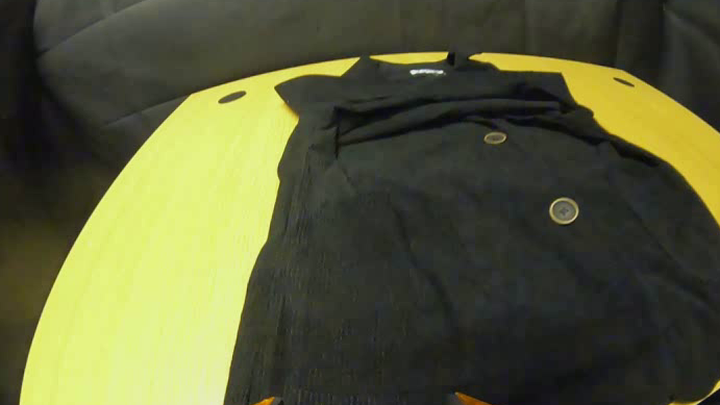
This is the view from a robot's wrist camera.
**Question:** What's the distance from my viewpoint to the spot at pixel column 485, row 206 (cm)?
**Answer:** 21.9 cm

**Question:** Can you tell how far the spot at pixel column 98, row 128 is from the camera (cm)?
**Answer:** 66.1 cm

**Question:** ok so the spot at pixel column 564, row 262 and the spot at pixel column 357, row 376, which one is further away from the camera in this shot
**Answer:** the spot at pixel column 564, row 262

**Question:** Please tell me the depth of the spot at pixel column 518, row 89 as seen from the camera. Use cm.
**Answer:** 32.7 cm

**Question:** Depth-wise, which is further back, the spot at pixel column 244, row 289 or the spot at pixel column 277, row 227?
**Answer:** the spot at pixel column 277, row 227

**Question:** how far the spot at pixel column 277, row 227 from the spot at pixel column 357, row 376
Use cm.
**Answer:** 13.5 cm

